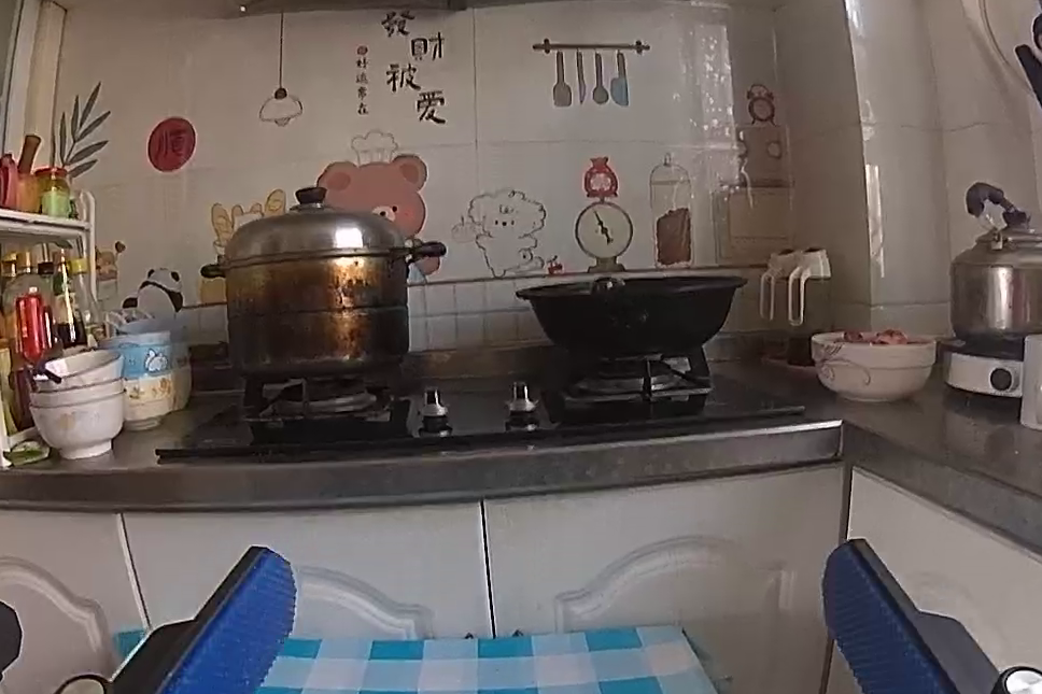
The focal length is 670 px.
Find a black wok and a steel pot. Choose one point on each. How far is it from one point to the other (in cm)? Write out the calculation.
Black wok: at (616, 316), depth ≈ 81.2 cm
Steel pot: at (318, 282), depth ≈ 75.8 cm
Difference across the image ≈ 36.3 cm
Depth difference = 81.2 - 75.8 = 5.4 cm
Total distance = √(difference across the image² + depth difference²) = √(36.3² + 5.4²) = 36.7 cm
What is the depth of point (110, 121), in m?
1.005
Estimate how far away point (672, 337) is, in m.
0.842
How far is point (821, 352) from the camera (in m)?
0.800
